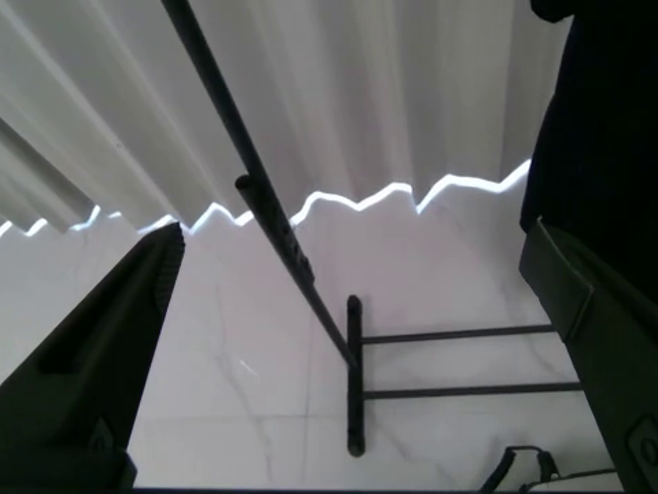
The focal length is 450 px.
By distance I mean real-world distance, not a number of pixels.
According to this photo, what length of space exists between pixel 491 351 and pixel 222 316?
2.465ft

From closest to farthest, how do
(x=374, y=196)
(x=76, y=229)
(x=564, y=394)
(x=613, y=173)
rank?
(x=613, y=173), (x=564, y=394), (x=374, y=196), (x=76, y=229)

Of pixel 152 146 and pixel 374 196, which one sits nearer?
pixel 152 146

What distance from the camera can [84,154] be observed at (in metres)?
1.256

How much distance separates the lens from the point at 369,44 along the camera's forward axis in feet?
3.284

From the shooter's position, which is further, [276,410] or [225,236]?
[225,236]

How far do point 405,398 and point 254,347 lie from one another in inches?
17.11

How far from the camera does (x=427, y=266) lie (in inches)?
49.89

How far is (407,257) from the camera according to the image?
129.2cm

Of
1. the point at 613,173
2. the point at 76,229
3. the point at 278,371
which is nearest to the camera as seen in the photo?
the point at 613,173

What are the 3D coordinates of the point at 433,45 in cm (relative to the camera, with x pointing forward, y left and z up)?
(100.5, -23.5, 45.3)

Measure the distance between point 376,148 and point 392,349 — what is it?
0.560 meters

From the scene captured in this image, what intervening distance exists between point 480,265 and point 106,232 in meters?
1.270

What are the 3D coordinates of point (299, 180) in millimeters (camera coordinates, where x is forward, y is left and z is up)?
(1383, 94, 206)

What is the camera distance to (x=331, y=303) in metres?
1.271

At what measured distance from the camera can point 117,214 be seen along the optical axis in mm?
1584

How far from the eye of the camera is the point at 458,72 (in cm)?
106.8

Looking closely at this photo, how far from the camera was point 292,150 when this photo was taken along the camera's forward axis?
4.185ft

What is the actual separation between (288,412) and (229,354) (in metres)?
0.243

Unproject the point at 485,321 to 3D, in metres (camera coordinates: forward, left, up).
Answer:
(1.160, -0.406, -0.195)

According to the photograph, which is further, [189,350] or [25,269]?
[25,269]

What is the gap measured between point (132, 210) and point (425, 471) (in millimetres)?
1188

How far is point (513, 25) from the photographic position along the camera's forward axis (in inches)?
38.20
